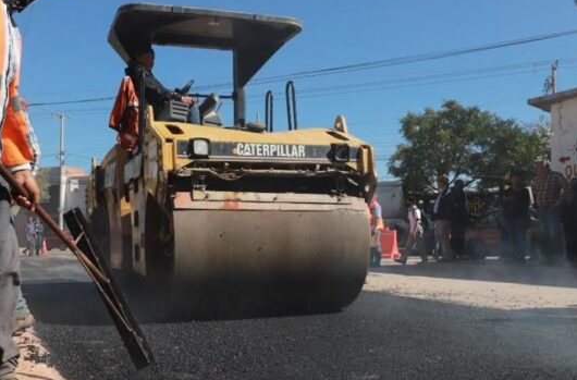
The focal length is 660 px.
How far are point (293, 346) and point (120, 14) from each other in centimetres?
342

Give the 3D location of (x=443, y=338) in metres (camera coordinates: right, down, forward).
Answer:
(0.96, 0.92, 4.11)

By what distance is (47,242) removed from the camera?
29005mm

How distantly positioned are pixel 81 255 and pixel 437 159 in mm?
28472

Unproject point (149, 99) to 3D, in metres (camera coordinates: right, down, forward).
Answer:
(-1.21, -0.79, 5.68)

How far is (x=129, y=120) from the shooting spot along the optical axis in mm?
5439

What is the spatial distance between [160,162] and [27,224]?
71.3 feet

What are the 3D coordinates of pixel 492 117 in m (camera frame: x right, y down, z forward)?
(9.37, -3.34, 30.83)

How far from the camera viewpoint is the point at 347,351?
12.2 feet

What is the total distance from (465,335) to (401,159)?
27.4 m

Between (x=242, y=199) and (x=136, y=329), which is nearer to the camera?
(x=136, y=329)

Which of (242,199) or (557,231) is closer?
(242,199)

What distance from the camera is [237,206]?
14.8 ft

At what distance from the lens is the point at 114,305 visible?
2.87m

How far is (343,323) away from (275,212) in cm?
91

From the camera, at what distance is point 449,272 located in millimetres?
10193

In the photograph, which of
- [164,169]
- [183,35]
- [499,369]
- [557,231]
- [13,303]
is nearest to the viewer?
[13,303]

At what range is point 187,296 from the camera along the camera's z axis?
14.7ft

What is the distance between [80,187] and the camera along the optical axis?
112ft

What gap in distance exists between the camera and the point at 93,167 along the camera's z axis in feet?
24.7

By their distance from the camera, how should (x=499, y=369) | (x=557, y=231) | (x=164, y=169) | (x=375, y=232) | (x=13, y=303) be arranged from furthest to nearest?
(x=375, y=232) > (x=557, y=231) > (x=164, y=169) > (x=499, y=369) > (x=13, y=303)

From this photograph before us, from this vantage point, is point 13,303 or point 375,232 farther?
point 375,232

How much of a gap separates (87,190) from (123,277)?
1888 millimetres
